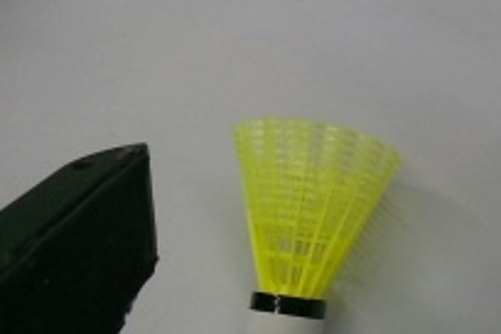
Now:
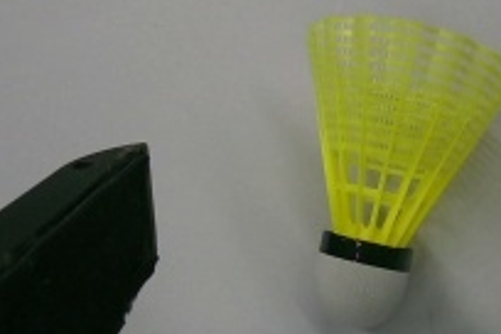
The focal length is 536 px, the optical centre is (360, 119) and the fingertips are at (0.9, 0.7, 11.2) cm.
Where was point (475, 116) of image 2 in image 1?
[363, 189]
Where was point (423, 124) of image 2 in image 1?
[321, 198]
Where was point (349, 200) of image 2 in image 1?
[270, 263]
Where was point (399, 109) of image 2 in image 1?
[301, 188]
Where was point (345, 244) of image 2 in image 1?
[267, 299]
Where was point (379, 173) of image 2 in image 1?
[290, 240]
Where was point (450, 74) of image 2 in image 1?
[338, 158]
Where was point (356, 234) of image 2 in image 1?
[277, 291]
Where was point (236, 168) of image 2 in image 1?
[180, 249]
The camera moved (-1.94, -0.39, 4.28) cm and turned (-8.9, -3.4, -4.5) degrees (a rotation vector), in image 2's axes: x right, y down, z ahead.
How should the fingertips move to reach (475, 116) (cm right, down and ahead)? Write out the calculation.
Match in image 1: (363, 189)
Lens distortion: small
With the camera's turn undone = (363, 189) rotated by (8.9, 3.4, 4.5) degrees = (393, 107)
Parallax in x = 393 − 475 = -82 px
Pixels from centre = 393 − 360 = 33 px
Depth = (focal length × move right − pixels from centre × move ahead) / parallax = (536 × (-1.94) − 33 × 4.28) / (-82) = (-1039.84 − 141.24) / (-82) = -1181.08 / (-82) = 14.4 cm
Right of the camera = (x − centre x) × depth / focal length = (475 − 360) × 14.4 / 536 = 3.1 cm
Down from the camera = (y − centre y) × depth / focal length = (116 − 119) × 14.4 / 536 = -0.1 cm
Offset = (right, down, depth) − fingertips = (3.1, -0.1, 14.4) − (0.9, 0.7, 11.2) = (2.2, -0.8, 3.2) cm
If I closed now, would that point be between the fingertips? no
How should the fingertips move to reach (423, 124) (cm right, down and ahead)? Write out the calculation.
Match in image 1: (321, 198)
Lens distortion: small
With the camera's turn undone = (321, 198) rotated by (8.9, 3.4, 4.5) degrees = (350, 112)
Parallax in x = 350 − 423 = -73 px
Pixels from centre = 350 − 360 = -10 px
Depth = (focal length × move right − pixels from centre × move ahead) / parallax = (536 × (-1.94) − (-10) × 4.28) / (-73) = (-1039.84 − (-42.8)) / (-73) = -997.04 / (-73) = 13.7 cm
Right of the camera = (x − centre x) × depth / focal length = (423 − 360) × 13.7 / 536 = 1.6 cm
Down from the camera = (y − centre y) × depth / focal length = (124 − 119) × 13.7 / 536 = 0.1 cm
Offset = (right, down, depth) − fingertips = (1.6, 0.1, 13.7) − (0.9, 0.7, 11.2) = (0.7, -0.6, 2.5) cm
If I closed now, would that point be between the fingertips? no
